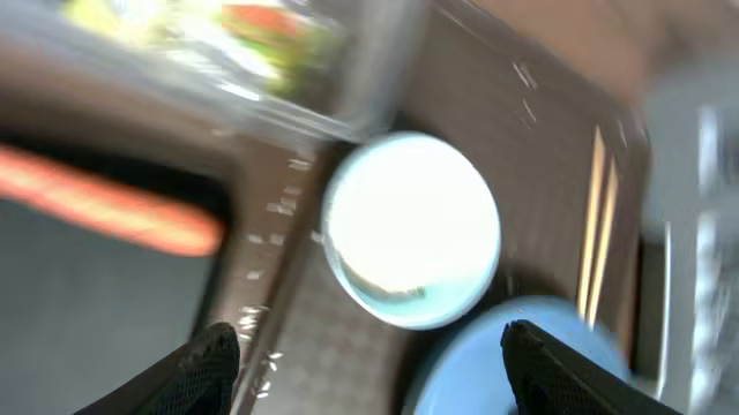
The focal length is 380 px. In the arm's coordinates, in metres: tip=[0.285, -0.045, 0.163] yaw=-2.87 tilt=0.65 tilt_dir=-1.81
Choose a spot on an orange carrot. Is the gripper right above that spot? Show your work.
Orange carrot: pixel (128, 208)
Spot straight below the gripper: (282, 280)
Gap right in the image ≈ -0.087 m
Gap up in the image ≈ 0.043 m
Image right, in the arm's axes = (cos(yaw), sin(yaw)) = (cos(-2.87), sin(-2.87)) = (-0.963, -0.268)
Image up, in the arm's axes = (-sin(yaw), cos(yaw)) = (0.268, -0.963)
Move = gap right × image right + gap up × image up = -0.087 × (-0.963, -0.268) + 0.043 × (0.268, -0.963) = (0.095, -0.018) m
Goal = tip + move = (0.285, -0.045) + (0.095, -0.018) = (0.380, -0.063) m
Distance to move = √(0.095² + (-0.018)²) = 0.097 m
Lined up (within 0.02 m)? 0.097 ≥ 0.02, so no
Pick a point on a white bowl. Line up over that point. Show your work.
White bowl: pixel (410, 232)
Spot straight below the gripper: (282, 280)
Gap right in the image ≈ 0.086 m
Gap up in the image ≈ 0.033 m
Image right, in the arm's axes = (cos(yaw), sin(yaw)) = (cos(-2.87), sin(-2.87)) = (-0.963, -0.268)
Image up, in the arm's axes = (-sin(yaw), cos(yaw)) = (0.268, -0.963)
Move = gap right × image right + gap up × image up = 0.086 × (-0.963, -0.268) + 0.033 × (0.268, -0.963) = (-0.074, -0.055) m
Goal = tip + move = (0.285, -0.045) + (-0.074, -0.055) = (0.211, -0.100) m
Distance to move = √((-0.074)² + (-0.055)²) = 0.092 m
Already lined up (within 0.02 m)? 0.092 ≥ 0.02, so no
